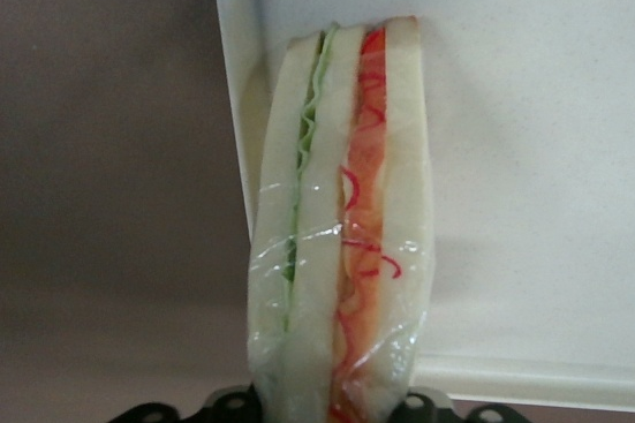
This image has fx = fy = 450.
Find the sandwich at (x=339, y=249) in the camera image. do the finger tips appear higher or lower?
lower
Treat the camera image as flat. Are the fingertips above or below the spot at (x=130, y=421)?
above
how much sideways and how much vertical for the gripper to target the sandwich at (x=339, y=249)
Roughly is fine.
right by 0 centimeters, up by 5 centimeters
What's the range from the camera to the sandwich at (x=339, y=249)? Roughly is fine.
12 centimeters
